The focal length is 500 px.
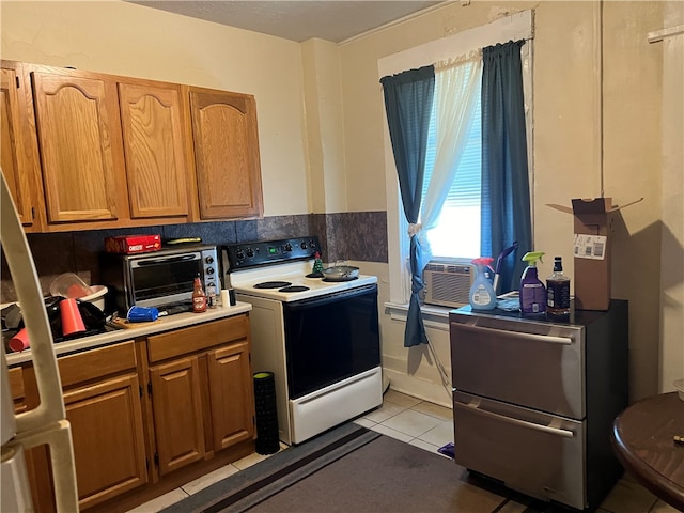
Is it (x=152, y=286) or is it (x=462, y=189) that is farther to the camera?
(x=462, y=189)

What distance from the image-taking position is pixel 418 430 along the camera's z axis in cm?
302

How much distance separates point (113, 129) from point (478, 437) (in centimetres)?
230

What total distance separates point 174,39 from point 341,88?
122 cm

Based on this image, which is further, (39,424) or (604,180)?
(604,180)

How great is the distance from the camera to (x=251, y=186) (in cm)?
302

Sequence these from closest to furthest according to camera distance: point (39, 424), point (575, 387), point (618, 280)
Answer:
point (39, 424), point (575, 387), point (618, 280)

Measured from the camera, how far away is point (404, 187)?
3314 millimetres

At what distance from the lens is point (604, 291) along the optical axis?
2229 millimetres

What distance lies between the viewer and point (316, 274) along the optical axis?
11.1ft

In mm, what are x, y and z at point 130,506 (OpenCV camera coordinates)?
(-1003, 1186, 2377)

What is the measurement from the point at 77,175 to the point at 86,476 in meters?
1.34

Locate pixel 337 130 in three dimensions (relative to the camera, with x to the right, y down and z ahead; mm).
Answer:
(-36, -932, 3713)

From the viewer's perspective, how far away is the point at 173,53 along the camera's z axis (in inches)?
118

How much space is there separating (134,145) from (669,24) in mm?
2534

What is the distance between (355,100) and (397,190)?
2.46ft

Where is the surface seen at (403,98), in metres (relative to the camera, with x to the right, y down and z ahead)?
(0.40, -1.03, 3.28)

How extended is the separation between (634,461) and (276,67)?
3.11 m

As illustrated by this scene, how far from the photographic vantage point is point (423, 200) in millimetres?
3281

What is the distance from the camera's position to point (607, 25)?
2.39 metres

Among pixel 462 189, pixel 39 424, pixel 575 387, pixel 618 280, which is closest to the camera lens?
pixel 39 424

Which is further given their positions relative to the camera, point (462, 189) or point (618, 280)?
point (462, 189)

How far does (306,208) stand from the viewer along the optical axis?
145 inches
